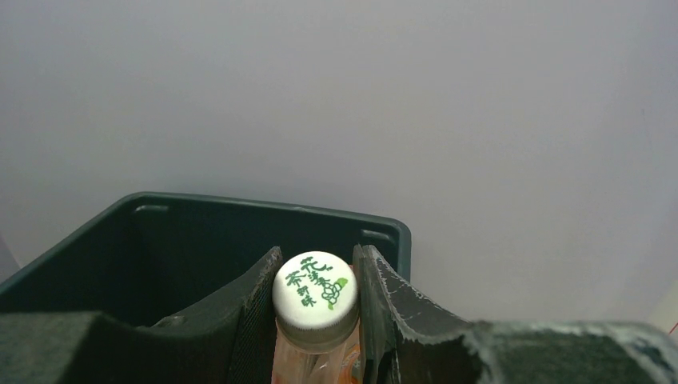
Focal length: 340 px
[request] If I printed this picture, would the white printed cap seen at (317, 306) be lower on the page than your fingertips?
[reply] yes
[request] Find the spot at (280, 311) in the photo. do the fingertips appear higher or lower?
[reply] higher
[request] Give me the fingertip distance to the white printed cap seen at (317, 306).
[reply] ~0.045 m
